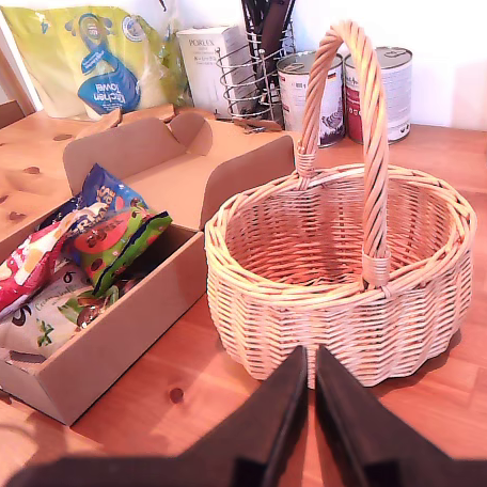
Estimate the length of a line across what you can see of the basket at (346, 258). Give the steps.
Physical size ≈ 19.9 cm
Edges: (274, 181), (468, 303)
Size in the image = √((468 - 274)² + (303 - 181)²) = 229 px
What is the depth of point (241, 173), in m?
0.495
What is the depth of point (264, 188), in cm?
43.2
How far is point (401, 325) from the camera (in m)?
0.343
